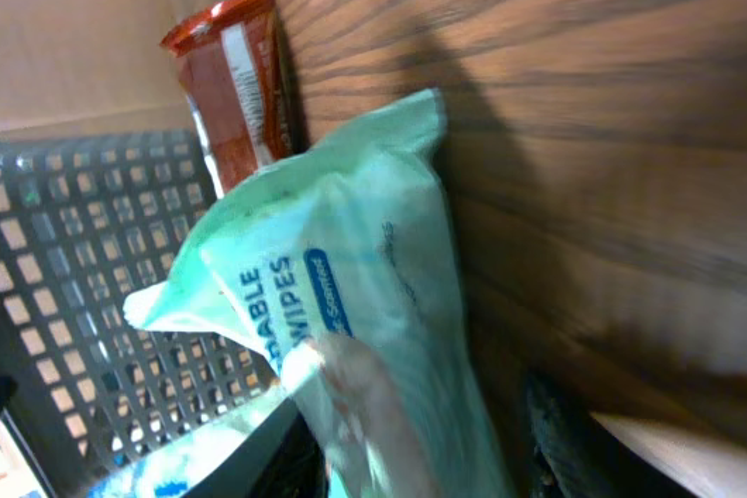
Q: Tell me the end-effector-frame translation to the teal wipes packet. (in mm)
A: 20 mm to the left, 26 mm up, 11 mm forward
